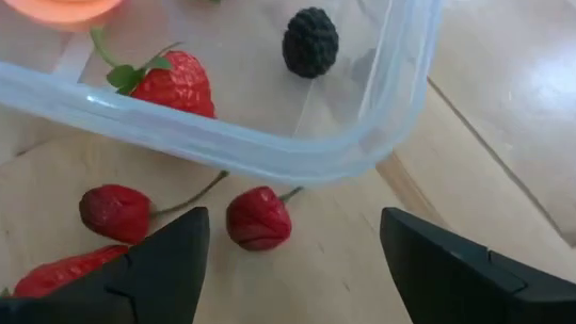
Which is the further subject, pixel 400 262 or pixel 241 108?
pixel 241 108

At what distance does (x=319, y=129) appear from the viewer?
0.478 ft

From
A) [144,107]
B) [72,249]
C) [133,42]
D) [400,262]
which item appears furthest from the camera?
[133,42]

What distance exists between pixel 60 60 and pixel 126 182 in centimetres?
6.9

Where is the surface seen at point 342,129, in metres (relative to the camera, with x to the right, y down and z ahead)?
(0.023, -0.014, 0.146)

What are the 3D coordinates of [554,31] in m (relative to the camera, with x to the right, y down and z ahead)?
(0.125, -0.061, 0.167)

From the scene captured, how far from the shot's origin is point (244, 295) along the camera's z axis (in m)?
0.12

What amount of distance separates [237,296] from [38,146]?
0.10 metres

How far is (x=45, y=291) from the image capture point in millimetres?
95

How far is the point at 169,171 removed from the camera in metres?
0.14

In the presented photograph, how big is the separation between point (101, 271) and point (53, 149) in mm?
100

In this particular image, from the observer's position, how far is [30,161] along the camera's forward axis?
0.13 m

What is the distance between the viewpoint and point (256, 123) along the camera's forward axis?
0.473 feet

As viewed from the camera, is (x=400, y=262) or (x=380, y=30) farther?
(x=380, y=30)

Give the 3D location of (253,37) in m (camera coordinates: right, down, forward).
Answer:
(-0.016, -0.058, 0.159)

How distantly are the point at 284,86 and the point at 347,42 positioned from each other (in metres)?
0.04

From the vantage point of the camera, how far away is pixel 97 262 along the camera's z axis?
0.11m

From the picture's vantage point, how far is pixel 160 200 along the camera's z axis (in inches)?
5.18

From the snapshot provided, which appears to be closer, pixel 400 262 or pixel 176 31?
pixel 400 262

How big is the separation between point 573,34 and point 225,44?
0.16 metres

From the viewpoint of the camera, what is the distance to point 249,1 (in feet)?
0.55

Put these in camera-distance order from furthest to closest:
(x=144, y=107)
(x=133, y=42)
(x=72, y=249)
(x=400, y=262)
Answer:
(x=133, y=42) → (x=72, y=249) → (x=400, y=262) → (x=144, y=107)

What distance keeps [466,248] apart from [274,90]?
3.91 inches
